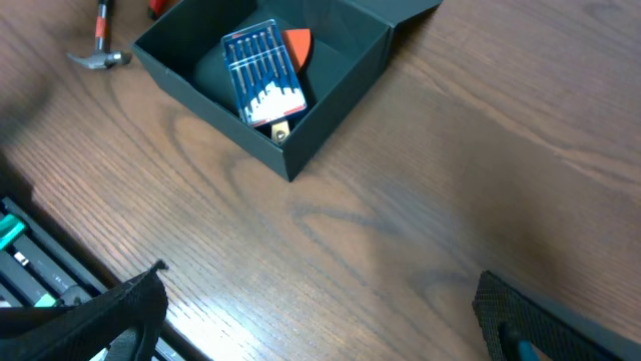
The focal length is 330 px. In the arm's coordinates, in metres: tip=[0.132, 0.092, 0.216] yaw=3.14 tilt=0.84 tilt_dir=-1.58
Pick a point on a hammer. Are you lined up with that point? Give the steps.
Hammer: at (103, 59)
Spot straight below the gripper: (315, 312)
Error right in the image ≈ -0.260 m
Error up in the image ≈ 0.284 m
Image right, in the arm's axes = (cos(yaw), sin(yaw)) = (cos(3.14), sin(3.14)) = (-1.000, 0.002)
Image up, in the arm's axes = (-sin(yaw), cos(yaw)) = (-0.002, -1.000)
Move = error right · image right + error up · image up = -0.260 · (-1.000, 0.002) + 0.284 · (-0.002, -1.000) = (0.259, -0.285) m
Goal = tip + move = (0.132, 0.092) + (0.259, -0.285) = (0.391, -0.193) m
Length of the move = √(0.259² + (-0.285)²) = 0.385 m
Lined up (within 0.02 m)? 0.385 ≥ 0.02, so no
